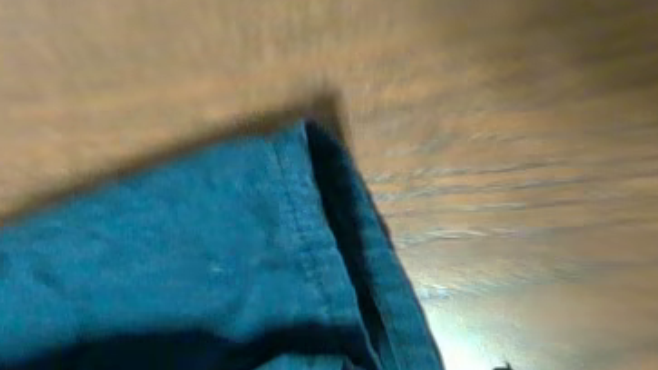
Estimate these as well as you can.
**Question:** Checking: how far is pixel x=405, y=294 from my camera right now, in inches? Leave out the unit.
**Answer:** 7.2

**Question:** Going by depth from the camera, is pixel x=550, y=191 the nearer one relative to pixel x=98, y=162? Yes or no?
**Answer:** Yes.

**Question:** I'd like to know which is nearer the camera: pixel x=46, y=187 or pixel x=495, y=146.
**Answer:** pixel x=495, y=146

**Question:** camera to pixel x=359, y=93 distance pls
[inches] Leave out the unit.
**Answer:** 7.2

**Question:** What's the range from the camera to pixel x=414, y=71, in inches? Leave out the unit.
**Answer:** 7.0

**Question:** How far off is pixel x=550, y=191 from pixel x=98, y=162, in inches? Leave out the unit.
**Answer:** 6.2

